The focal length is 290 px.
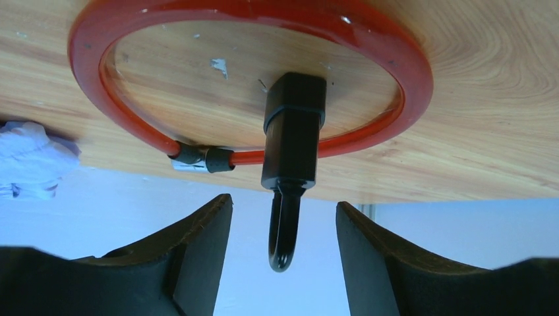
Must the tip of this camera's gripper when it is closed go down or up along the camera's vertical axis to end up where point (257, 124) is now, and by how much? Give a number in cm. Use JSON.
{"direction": "up", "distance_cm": 4.4}

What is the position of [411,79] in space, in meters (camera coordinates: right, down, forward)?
(0.047, -0.030, 0.105)

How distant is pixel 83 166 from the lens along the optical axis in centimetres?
49.8

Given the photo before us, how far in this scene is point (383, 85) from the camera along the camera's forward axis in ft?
0.425

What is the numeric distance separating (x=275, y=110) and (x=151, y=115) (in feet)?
0.376

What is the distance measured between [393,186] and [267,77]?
1.136 feet

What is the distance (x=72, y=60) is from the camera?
113 mm

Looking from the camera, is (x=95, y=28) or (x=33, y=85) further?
(x=33, y=85)

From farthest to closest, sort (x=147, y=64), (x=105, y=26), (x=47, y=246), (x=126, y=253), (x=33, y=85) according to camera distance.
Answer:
(x=47, y=246) > (x=33, y=85) > (x=147, y=64) > (x=105, y=26) > (x=126, y=253)

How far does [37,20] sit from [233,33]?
0.073m

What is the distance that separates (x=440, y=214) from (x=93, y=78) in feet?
1.970

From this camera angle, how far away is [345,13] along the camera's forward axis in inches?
3.08

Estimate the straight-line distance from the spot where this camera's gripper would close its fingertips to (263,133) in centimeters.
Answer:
8.2

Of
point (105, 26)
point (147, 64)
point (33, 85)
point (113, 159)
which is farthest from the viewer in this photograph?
point (113, 159)

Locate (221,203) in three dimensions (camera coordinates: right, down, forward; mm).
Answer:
(-27, 18, 121)

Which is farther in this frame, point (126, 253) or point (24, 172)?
point (24, 172)

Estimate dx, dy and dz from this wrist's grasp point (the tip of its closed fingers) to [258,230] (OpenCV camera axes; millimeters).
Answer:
(-58, 134, 479)

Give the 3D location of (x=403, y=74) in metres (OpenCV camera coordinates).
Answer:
(0.042, -0.031, 0.101)

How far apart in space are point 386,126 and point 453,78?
4.7 cm

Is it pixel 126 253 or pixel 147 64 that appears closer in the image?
pixel 126 253

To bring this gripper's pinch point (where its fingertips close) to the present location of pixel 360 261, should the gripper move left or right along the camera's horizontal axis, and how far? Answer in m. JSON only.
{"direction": "right", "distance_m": 0.026}

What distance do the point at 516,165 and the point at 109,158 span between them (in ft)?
1.581

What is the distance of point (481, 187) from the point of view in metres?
0.367

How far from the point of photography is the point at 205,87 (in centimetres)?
14.9

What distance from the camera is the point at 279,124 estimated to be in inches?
4.91

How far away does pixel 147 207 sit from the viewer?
1.760 ft

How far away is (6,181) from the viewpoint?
10.18 inches
